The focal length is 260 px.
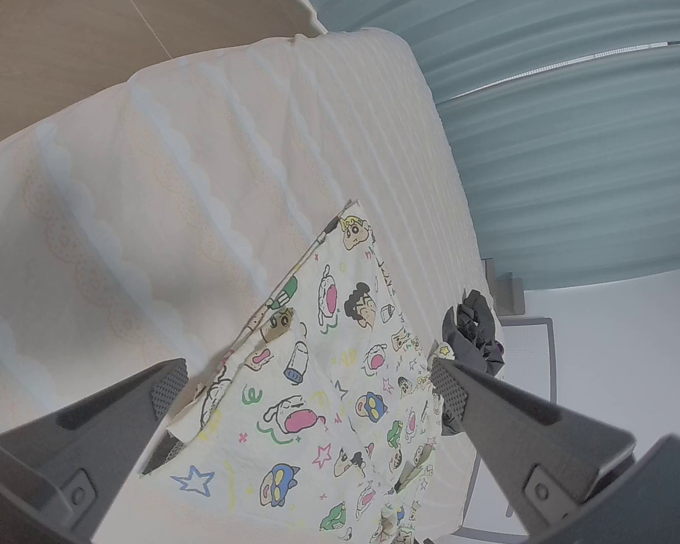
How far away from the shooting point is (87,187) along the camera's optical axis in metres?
0.100

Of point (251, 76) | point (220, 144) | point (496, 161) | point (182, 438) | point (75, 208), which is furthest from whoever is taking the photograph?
point (496, 161)

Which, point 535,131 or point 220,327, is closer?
point 220,327

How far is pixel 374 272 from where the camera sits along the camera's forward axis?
33.8 cm

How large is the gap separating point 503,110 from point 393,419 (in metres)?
1.490

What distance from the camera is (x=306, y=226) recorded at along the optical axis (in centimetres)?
25.4

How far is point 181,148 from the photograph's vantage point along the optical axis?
149 mm

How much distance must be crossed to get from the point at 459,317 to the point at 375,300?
1.922ft

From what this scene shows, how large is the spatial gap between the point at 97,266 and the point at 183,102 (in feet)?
0.445

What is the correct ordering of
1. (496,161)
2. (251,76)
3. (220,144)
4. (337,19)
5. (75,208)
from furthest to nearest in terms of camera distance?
(496,161), (337,19), (251,76), (220,144), (75,208)

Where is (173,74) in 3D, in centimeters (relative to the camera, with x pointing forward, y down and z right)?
(14.6, -15.6, -13.1)

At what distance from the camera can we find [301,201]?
0.250 meters

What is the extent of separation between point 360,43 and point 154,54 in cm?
54.4

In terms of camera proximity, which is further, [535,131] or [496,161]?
[496,161]

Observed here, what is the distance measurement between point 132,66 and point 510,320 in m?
2.502

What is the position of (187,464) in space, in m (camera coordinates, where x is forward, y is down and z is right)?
(0.119, 0.116, -0.084)

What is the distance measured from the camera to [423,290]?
0.539 metres

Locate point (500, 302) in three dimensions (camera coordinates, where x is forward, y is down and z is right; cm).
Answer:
(195.3, 27.1, 128.3)

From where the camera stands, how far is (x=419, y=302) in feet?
1.674

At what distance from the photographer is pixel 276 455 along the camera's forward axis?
0.590 feet

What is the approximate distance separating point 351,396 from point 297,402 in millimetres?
104

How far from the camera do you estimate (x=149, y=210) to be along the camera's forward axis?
0.432ft

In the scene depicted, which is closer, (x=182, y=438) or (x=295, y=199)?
(x=182, y=438)
